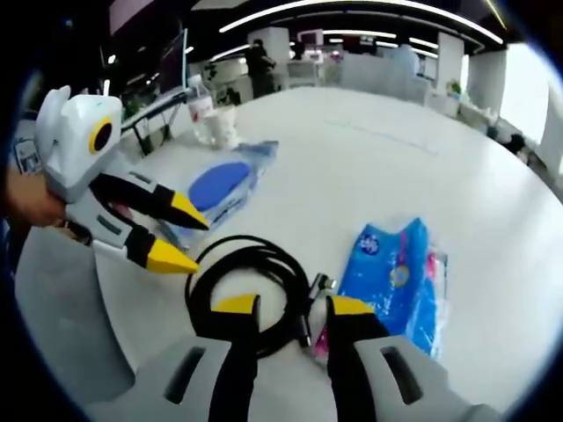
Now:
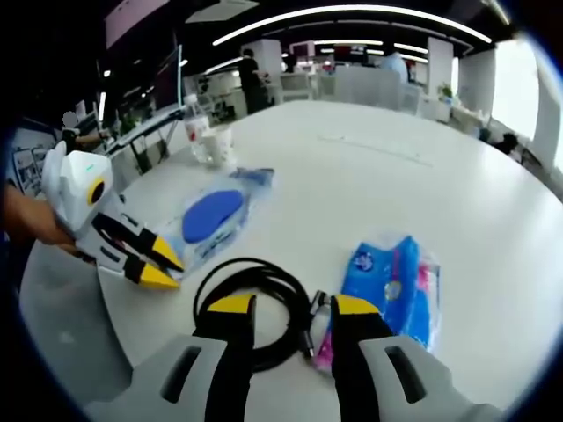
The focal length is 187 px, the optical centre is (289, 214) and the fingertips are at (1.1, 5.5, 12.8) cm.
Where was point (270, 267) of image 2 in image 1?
[270, 247]
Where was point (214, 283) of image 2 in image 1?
[209, 262]
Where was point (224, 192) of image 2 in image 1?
[230, 164]
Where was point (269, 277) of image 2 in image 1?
[268, 258]
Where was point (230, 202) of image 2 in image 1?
[237, 172]
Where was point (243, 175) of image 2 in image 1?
[247, 149]
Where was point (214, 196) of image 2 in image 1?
[220, 168]
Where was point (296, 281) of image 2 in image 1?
[296, 263]
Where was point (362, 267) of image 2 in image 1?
[368, 250]
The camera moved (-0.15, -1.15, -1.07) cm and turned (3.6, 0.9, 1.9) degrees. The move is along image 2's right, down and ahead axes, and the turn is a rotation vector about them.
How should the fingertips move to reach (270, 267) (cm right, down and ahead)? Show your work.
In image 1: (270, 247)
Lens distortion: small
Without the rotation = (270, 247) rotated by (-3.6, -0.9, -1.9) degrees = (268, 260)
Shift in y = 260 - 267 = -7 px, too small to triangulate
Estimated depth ~ 18.2 cm
Right of the camera ~ -1.9 cm
Down from the camera ~ 5.4 cm
Offset = (right, down, depth) - fingertips = (-1.9, 5.4, 18.2) - (1.1, 5.5, 12.8) = (-3.0, -0.1, 5.4) cm
If I closed now, would that point be between the fingertips? no
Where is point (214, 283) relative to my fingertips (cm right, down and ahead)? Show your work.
In image 1: (209, 262)
Lens distortion: too large to triangulate
Estimated depth ~ 18.4 cm
Right of the camera ~ -8.3 cm
Down from the camera ~ 7.7 cm
Offset = (right, down, depth) - fingertips = (-8.3, 7.7, 18.4) - (1.1, 5.5, 12.8) = (-9.4, 2.2, 5.6) cm
If I closed now, would that point be between the fingertips? no
